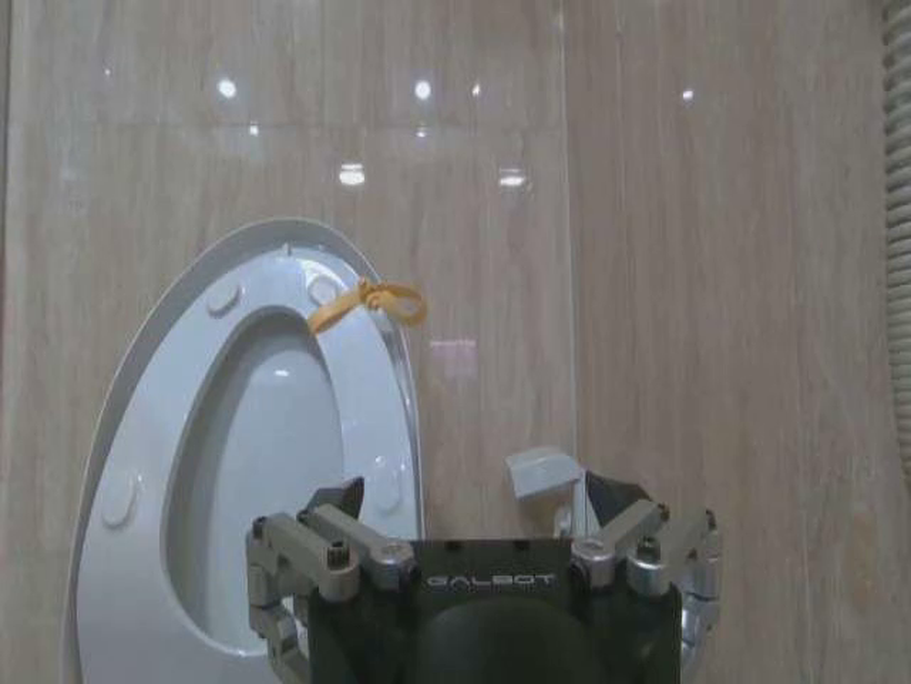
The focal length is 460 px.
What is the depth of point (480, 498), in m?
0.903
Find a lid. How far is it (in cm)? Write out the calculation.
Position in the image: (242, 456)
Opposite edges: (91, 451), (417, 451)
Size in the image = 417 - 91 = 326 px
Actual size ~ 40.5 cm
Depth = focal length * actual size / size in the image = 460 * 40.5 / 326 = 57.1 cm
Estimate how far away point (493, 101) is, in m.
0.963
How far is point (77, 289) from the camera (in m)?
0.868
